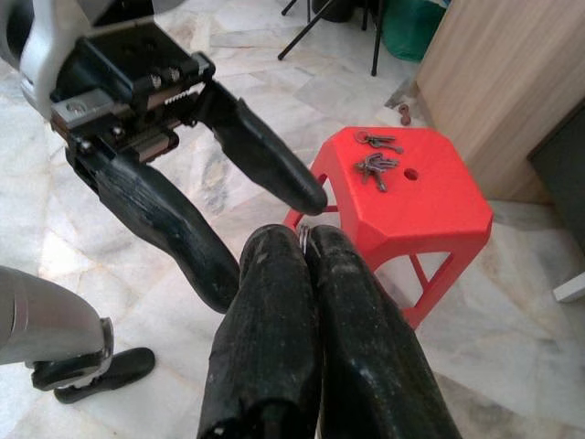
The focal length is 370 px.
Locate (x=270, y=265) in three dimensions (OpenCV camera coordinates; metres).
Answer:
(-0.004, 0.009, 0.068)

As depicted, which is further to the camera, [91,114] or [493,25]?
[493,25]

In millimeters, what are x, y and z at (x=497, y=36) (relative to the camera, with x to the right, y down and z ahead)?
(605, -532, 1067)

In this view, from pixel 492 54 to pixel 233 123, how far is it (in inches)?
47.07

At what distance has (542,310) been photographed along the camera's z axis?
0.960 meters

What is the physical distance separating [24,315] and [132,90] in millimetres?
318

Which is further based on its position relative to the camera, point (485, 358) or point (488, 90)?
point (488, 90)

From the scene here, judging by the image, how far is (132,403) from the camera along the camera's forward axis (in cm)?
75.3

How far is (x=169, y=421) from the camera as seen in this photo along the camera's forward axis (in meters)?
0.742

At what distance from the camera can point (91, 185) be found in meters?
0.146

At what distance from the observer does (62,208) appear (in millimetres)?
1000

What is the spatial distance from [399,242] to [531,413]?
606 millimetres

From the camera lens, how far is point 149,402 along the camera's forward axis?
2.487 feet

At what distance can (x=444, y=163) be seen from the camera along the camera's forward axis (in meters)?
0.681

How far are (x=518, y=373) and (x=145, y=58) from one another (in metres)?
1.039

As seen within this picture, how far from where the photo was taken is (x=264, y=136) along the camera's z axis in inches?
7.26

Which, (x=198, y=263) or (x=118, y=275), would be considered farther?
(x=118, y=275)
